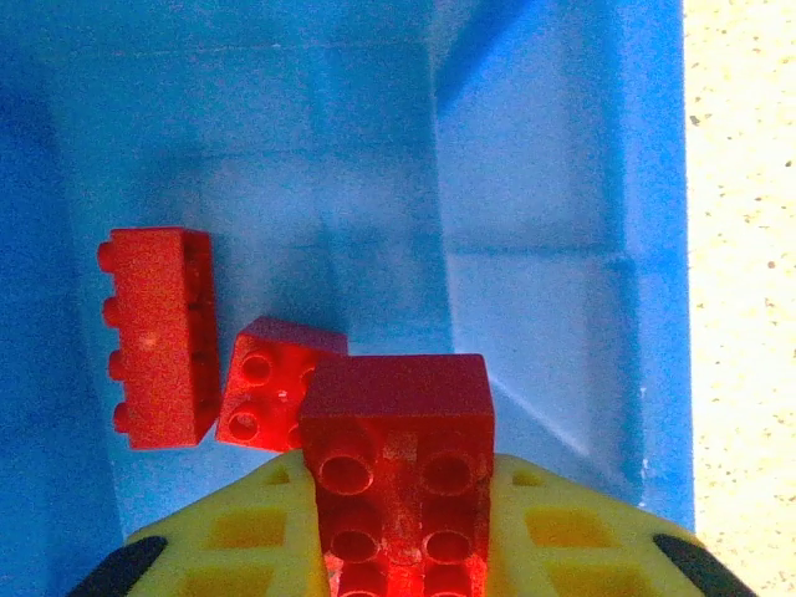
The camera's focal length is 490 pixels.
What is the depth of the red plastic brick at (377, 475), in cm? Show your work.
Actual span ≈ 2.9 cm
Edge pixels: (312, 475), (491, 475)
Span in the image = 491 - 312 = 179 px
Distance = focal length * actual span / span in the image = 490 * 2.9 / 179 = 7.9 cm
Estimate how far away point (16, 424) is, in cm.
12.2
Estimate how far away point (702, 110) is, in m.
0.182
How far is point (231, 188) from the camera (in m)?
0.164
